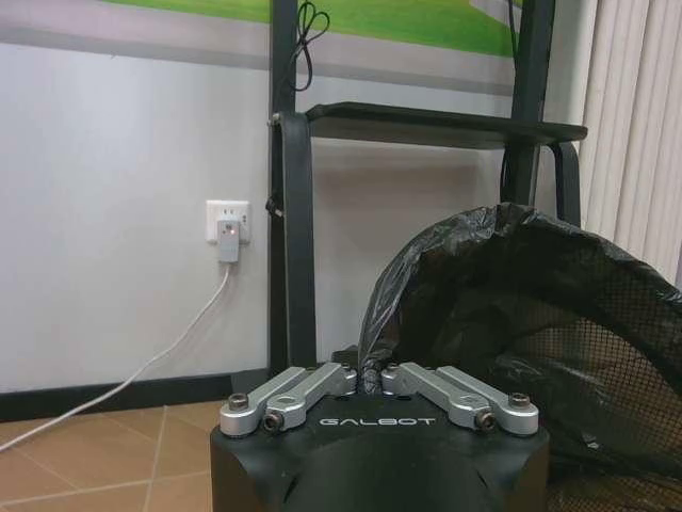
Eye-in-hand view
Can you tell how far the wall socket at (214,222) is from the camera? 83.9cm
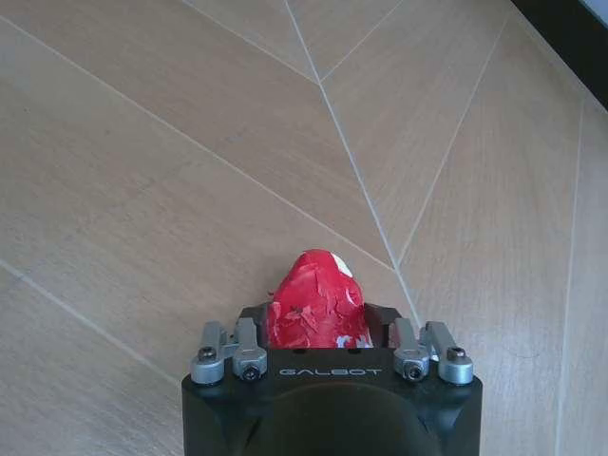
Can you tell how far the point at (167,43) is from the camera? 31.8cm
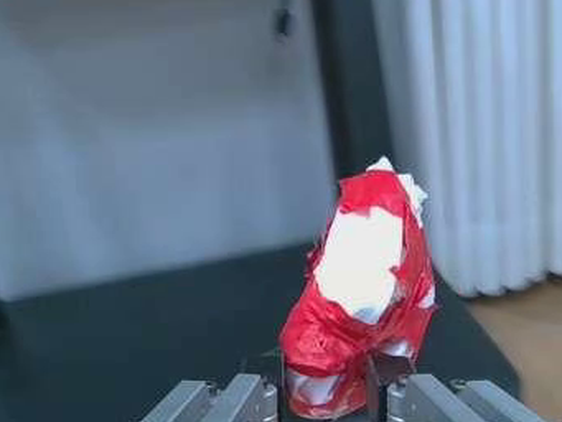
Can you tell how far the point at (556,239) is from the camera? 85.4cm
